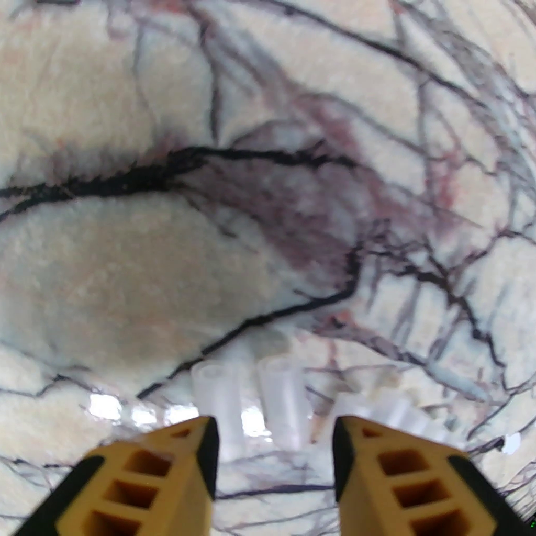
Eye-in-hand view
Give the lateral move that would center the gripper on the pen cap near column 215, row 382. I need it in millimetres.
From here, 15 mm to the left.
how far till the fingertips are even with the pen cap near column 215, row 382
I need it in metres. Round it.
It's 0.02 m.
